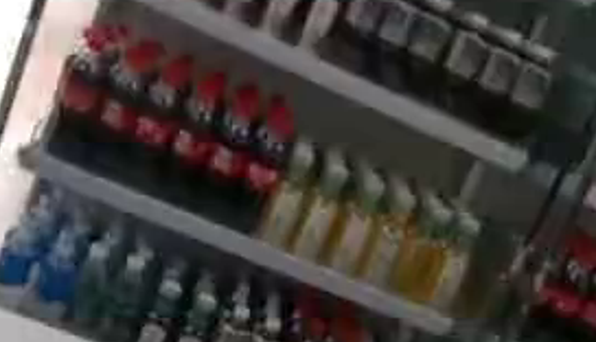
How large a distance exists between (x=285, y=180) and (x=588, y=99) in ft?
1.890

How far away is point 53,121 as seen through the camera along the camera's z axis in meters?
1.350

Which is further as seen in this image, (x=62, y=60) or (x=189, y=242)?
(x=189, y=242)

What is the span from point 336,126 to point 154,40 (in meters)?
0.469

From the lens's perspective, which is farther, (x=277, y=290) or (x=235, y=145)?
(x=277, y=290)

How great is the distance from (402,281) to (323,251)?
0.565 feet

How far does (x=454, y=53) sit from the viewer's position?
4.591 ft

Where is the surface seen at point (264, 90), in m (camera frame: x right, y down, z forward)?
(-0.075, -0.178, 1.668)

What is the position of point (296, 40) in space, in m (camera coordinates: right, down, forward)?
(-0.001, -0.240, 1.379)

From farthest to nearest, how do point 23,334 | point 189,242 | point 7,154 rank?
1. point 189,242
2. point 7,154
3. point 23,334

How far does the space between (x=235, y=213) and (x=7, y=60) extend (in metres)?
0.880

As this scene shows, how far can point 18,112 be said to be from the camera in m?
1.272

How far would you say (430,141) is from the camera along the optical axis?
1.757 m

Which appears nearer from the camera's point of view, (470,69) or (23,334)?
(23,334)

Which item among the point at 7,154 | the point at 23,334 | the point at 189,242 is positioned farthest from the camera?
the point at 189,242

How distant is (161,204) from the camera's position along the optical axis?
52.64 inches

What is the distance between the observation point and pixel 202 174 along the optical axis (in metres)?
1.388

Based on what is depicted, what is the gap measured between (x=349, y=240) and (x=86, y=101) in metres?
0.551

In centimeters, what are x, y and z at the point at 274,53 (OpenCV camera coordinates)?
(-4.0, -21.0, 134.4)

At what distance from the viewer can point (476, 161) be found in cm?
177.1

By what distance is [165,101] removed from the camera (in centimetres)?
135.2

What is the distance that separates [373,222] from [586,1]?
23.34 inches

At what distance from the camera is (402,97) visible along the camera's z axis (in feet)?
4.561
